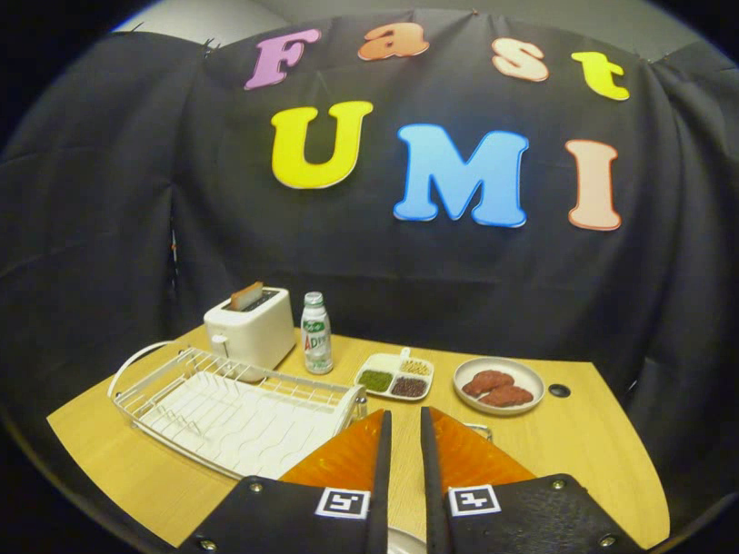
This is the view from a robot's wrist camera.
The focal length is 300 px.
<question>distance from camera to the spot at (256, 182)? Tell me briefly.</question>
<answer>About 82cm.</answer>
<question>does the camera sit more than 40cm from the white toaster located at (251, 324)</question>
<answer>Yep.</answer>
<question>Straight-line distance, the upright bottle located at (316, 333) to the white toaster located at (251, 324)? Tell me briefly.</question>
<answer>Straight line: 13cm.</answer>
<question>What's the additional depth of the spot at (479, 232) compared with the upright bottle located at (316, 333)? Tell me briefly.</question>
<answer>Estimated 14cm.</answer>
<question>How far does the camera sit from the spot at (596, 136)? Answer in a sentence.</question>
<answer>It's 56cm away.</answer>
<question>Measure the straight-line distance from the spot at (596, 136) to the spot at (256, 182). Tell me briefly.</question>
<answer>100cm</answer>
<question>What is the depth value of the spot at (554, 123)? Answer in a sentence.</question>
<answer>Its depth is about 59cm.</answer>
